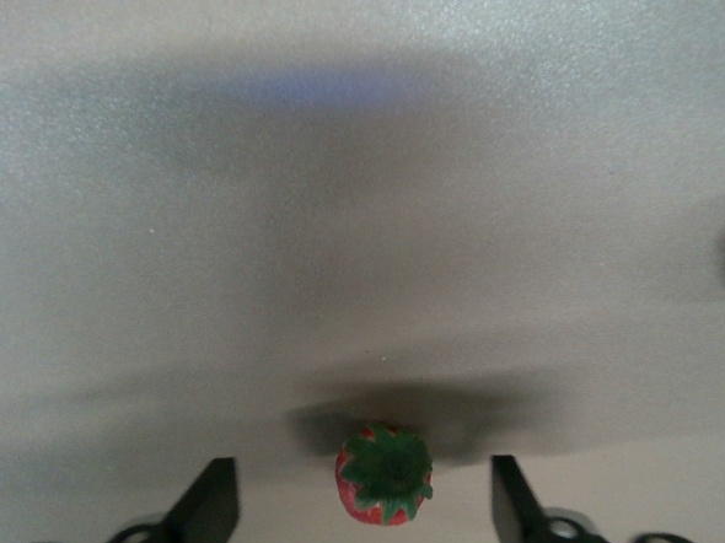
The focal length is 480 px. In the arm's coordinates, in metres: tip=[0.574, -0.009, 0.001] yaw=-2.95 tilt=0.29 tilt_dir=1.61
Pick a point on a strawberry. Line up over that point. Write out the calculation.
Strawberry: pixel (384, 463)
Where the gripper would land: (365, 469)
Gap right in the picture ≈ 0.007 m
Gap up in the picture ≈ 0.010 m
Picture right, in the arm's axes = (cos(yaw), sin(yaw)) = (cos(-2.95), sin(-2.95)) = (-0.982, -0.190)
Picture up, in the arm's axes = (-sin(yaw), cos(yaw)) = (0.190, -0.982)
Move = gap right · picture right + gap up · picture up = 0.007 · (-0.982, -0.190) + 0.010 · (0.190, -0.982) = (-0.005, -0.011) m
Goal = tip + move = (0.574, -0.009) + (-0.005, -0.011) = (0.569, -0.020) m
Distance to move = √((-0.005)² + (-0.011)²) = 0.012 m
Lined up before the move (within 0.02 m)? 0.012 < 0.02, so yes
